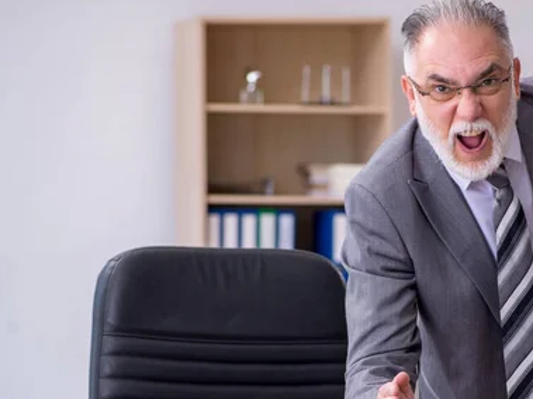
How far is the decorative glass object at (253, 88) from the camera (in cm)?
532.0
